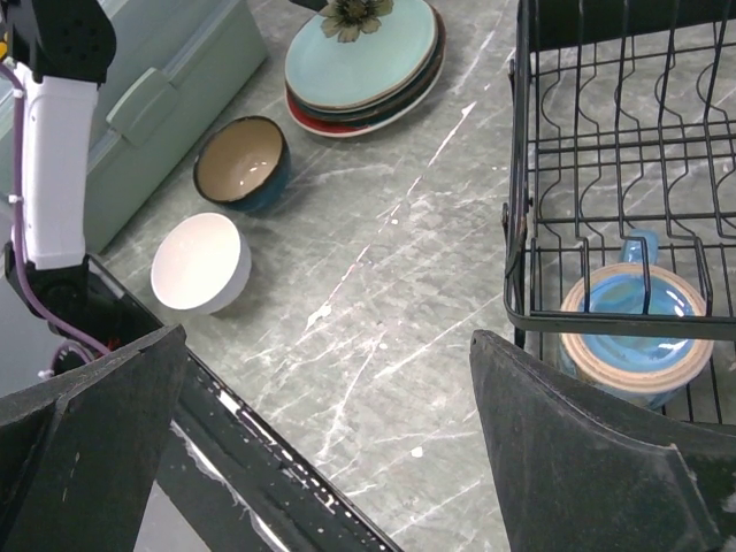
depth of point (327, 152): 0.633 m
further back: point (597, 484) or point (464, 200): point (464, 200)
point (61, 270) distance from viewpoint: 0.508 m
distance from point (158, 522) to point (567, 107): 0.614 m
